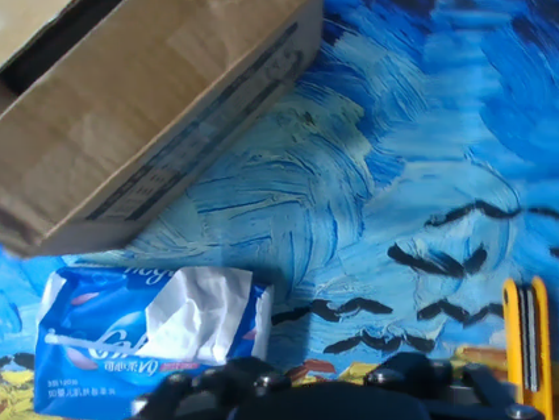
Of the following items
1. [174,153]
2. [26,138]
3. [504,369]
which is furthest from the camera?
[504,369]

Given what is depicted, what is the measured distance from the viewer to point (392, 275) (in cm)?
41.8

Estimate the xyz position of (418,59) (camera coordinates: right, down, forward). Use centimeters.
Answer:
(10.0, -10.8, 42.0)

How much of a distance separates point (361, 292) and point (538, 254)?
0.425 feet

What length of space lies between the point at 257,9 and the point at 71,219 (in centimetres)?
13.3

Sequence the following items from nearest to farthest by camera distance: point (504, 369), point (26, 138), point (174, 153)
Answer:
point (26, 138)
point (174, 153)
point (504, 369)

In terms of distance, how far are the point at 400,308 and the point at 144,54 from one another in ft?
0.81

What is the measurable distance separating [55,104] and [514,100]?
0.30 m

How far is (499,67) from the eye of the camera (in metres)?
0.41

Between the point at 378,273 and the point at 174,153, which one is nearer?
the point at 174,153

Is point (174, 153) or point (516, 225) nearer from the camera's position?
point (174, 153)

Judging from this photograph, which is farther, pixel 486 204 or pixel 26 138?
pixel 486 204

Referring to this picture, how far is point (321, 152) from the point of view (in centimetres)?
42.5

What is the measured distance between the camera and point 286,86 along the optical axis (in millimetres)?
413

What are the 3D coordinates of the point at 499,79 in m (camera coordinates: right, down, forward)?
(0.158, -0.094, 0.415)

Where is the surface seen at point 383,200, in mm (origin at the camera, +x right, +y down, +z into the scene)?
(74, -7, 420)

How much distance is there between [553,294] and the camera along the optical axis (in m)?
0.41

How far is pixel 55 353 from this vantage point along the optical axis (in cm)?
39.4

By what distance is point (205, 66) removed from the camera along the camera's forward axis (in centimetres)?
28.5

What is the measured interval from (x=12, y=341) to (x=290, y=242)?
0.20m

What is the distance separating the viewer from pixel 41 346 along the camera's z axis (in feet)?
1.30

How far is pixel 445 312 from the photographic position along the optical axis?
41.5 centimetres

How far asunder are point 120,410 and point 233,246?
0.13 meters
